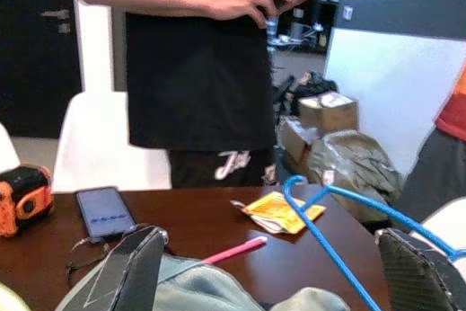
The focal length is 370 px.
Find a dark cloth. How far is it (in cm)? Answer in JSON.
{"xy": [231, 167], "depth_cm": 86.9}
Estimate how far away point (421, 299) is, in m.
0.09
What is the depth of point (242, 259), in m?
0.55
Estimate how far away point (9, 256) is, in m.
0.50
